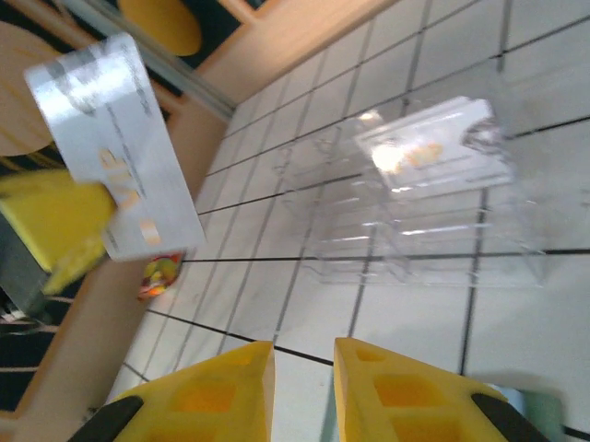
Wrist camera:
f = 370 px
Given the spot at (339, 22) and the spot at (383, 28), return the one farther from the camera.
A: the spot at (383, 28)
B: the spot at (339, 22)
=> B
Say how far the spot at (348, 240) is from the spot at (339, 22).
A: 10.4 cm
B: 90.6 cm
C: 44.1 cm
D: 21.5 cm
=> C
camera to the spot at (348, 240) distance pls
A: 36.8 cm
B: 109.8 cm
C: 63.6 cm
D: 21.3 cm
=> A
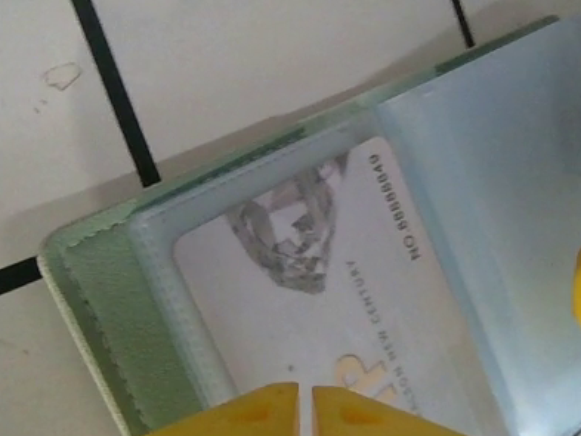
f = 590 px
Given the card holder near (108, 288) and the spot at (317, 77), return the one farther from the camera.
A: the spot at (317, 77)
B: the card holder near (108, 288)
=> A
Say how far the spot at (300, 117) is from the card holder near (108, 288).
A: 5.6 cm
B: 9.3 cm
C: 25.9 cm
D: 15.5 cm
=> A
camera to the spot at (300, 117) distance pls
A: 4.1 cm
B: 7.3 cm
C: 12.8 cm
D: 22.5 cm
=> C
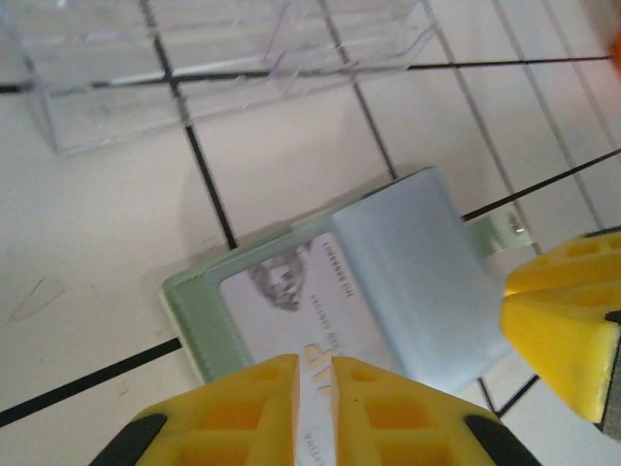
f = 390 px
Given the white card near (291, 301) and the pale blue sleeve near (417, 282), return the one farther from the camera.
A: the pale blue sleeve
B: the white card
=> A
Say how far the white card near (291, 301) is from the spot at (412, 124).
A: 13.7 cm
B: 25.2 cm
=> A
camera to the spot at (327, 270) distance pls
A: 16.0 cm
B: 7.5 cm
=> A
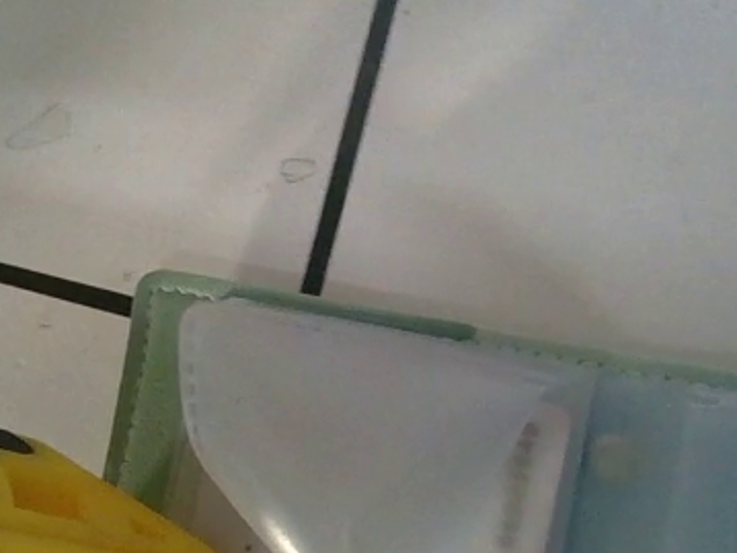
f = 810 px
Given the spot at (220, 255) and the thin sleeve near (358, 449), return the one farther from the camera.
A: the spot at (220, 255)
B: the thin sleeve near (358, 449)
=> A
Say how far the spot at (220, 255) is from the thin sleeve near (358, 449).
A: 1.9 cm
B: 1.2 cm
C: 4.7 cm
D: 3.0 cm
=> C
camera to the spot at (44, 9) distance pls
A: 27.8 cm
B: 78.2 cm
C: 46.6 cm
D: 16.6 cm
=> D
